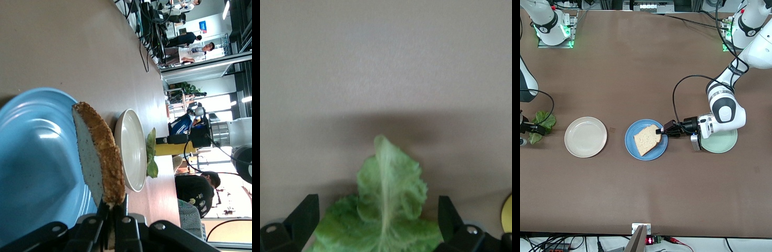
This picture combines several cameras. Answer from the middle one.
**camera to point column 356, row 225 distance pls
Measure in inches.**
7.3in

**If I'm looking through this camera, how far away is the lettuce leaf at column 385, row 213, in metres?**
0.168m

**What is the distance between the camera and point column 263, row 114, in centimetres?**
18.4cm

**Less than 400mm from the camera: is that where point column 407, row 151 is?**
yes

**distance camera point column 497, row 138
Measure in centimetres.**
17.6cm

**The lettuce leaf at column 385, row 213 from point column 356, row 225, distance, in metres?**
0.035m

